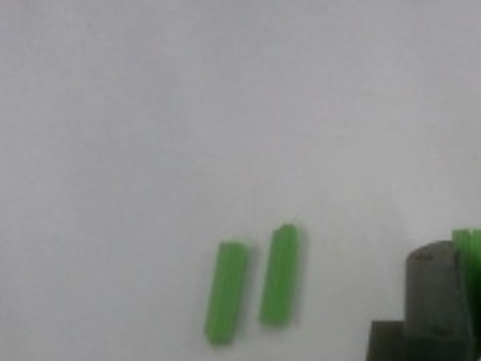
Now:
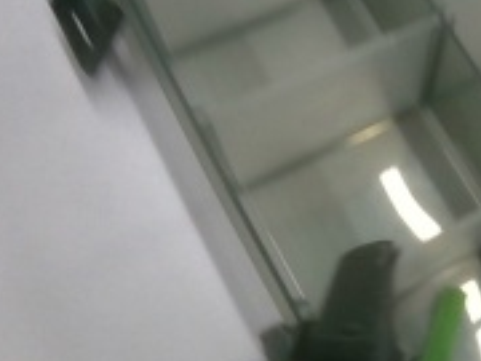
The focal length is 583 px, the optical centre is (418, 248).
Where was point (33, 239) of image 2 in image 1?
[454, 94]
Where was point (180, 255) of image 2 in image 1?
out of view
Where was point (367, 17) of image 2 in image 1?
out of view
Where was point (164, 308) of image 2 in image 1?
out of view
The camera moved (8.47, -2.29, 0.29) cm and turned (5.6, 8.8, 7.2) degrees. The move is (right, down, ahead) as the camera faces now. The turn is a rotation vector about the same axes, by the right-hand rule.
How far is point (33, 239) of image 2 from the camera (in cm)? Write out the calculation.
Same point in image 1: (454, 94)
Lens distortion: small
Corrected for the turn = (454, 94) rotated by (-5.6, -8.8, -7.2) degrees = (349, 155)
Disparity in x = 349 - 33 = 316 px
Pixels from centre = 349 - 418 = -69 px
Depth = (focal length × move right - pixels from centre × move ahead) / disparity = (583 × 8.47 - (-69) × 0.29) / 316 = (4938.01 - (-20.01)) / 316 = 4958.02 / 316 = 15.7 cm
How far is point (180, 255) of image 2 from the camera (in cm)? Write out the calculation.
Same point in image 1: out of view, so can't triangulate
Depth by eye ≈ 15.9 cm
